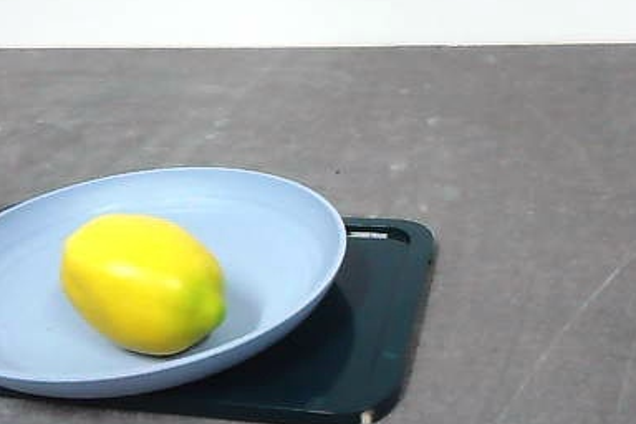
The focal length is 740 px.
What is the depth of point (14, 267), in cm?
39.1
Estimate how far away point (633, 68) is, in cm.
63.7
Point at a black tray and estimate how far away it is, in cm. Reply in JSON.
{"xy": [340, 368], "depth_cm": 32.3}
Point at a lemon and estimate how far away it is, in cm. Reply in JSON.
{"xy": [141, 277], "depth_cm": 30.7}
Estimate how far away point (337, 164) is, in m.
0.514
